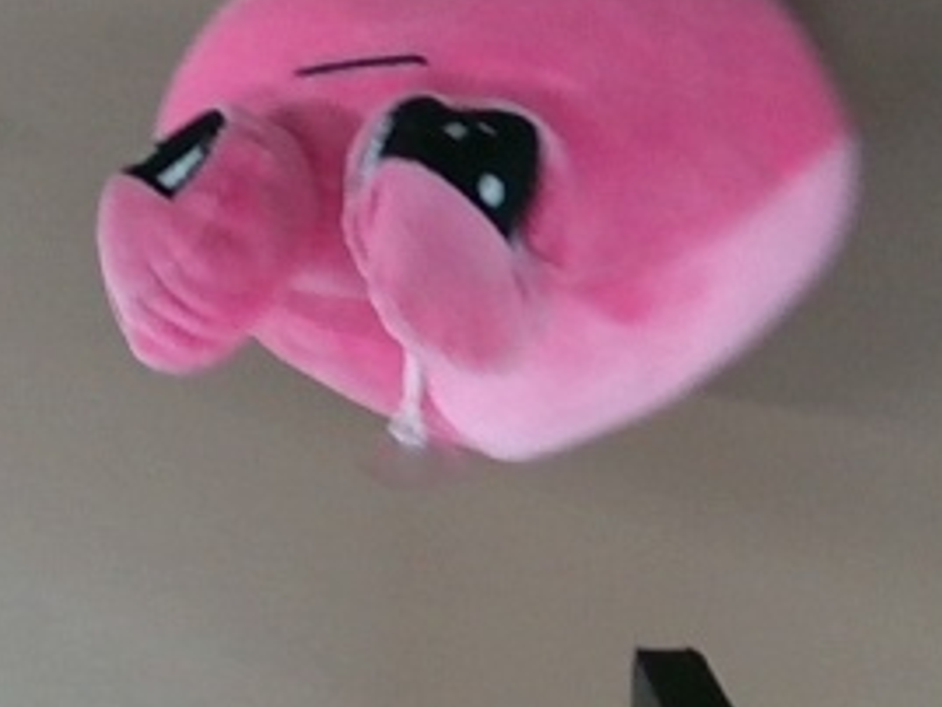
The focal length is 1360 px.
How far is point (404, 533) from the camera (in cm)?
52.1
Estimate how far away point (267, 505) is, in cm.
54.7
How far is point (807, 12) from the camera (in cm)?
39.0
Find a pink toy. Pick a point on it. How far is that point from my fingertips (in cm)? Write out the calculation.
Where the fingertips would meet: at (234, 677), depth: about 16.4 cm
Pink toy: at (506, 169), depth: about 26.3 cm
Forward = object depth - fingertip depth = 26.3 - 16.4 = 9.9 cm
Right of the fingertips: about 4.6 cm
Down from the fingertips: about -6.3 cm
Distance = sqrt(forward^2 + right^2 + down^2) = sqrt(9.9^2 + 4.6^2 + (-6.3)^2) = 12.6 cm
